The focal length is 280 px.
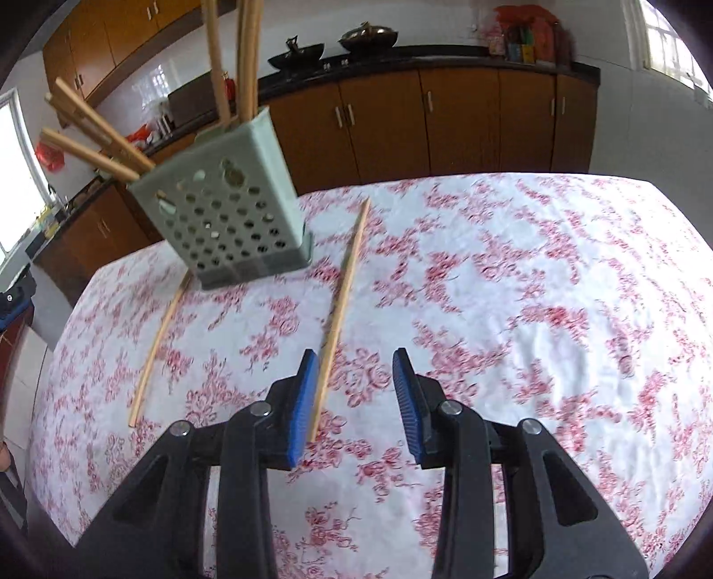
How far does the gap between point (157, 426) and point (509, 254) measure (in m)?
0.341

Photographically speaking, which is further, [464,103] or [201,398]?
[464,103]

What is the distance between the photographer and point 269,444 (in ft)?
0.219

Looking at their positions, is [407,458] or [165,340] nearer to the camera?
[407,458]

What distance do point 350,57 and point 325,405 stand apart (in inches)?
62.21

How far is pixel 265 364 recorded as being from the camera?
7.51 inches

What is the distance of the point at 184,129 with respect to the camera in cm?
110.2

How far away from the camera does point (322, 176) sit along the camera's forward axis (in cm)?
134.3

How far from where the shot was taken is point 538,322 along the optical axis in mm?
167

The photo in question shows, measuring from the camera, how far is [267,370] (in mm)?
187

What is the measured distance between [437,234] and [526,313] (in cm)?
11.5

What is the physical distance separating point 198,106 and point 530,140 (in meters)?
2.085

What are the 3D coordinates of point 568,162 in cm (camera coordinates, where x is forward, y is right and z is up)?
(118.2, 133.1, 80.3)

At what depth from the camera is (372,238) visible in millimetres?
266

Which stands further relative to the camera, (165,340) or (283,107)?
(283,107)

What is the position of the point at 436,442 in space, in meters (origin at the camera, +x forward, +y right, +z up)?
(0.069, 0.023, -0.044)

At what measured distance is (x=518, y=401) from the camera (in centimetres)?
13.6
